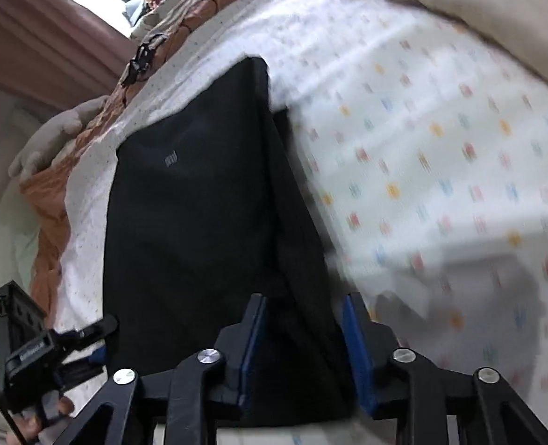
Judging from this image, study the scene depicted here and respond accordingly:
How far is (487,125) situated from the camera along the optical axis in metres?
0.120

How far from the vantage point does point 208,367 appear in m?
0.072

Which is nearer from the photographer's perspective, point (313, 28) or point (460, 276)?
point (460, 276)

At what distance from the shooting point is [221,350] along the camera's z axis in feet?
0.271

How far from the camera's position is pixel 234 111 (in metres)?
0.218

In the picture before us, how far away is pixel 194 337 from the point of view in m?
0.171

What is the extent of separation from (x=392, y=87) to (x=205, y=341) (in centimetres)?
21.2

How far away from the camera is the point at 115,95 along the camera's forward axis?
2.705 ft

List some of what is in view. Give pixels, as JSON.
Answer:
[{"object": "orange blanket", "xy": [52, 234]}, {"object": "beige pillow", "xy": [533, 15]}]

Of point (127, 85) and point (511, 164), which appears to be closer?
point (511, 164)

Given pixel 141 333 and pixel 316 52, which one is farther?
pixel 316 52

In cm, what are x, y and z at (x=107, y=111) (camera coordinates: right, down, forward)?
(-59.3, -38.3, 82.6)

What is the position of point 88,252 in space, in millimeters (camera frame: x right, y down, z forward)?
(-441, 68, 569)

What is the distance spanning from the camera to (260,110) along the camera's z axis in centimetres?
20.9

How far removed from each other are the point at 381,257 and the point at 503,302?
0.065 meters

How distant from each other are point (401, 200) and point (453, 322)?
0.069m

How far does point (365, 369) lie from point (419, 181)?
10.6 cm

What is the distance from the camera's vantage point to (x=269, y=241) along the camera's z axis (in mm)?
166
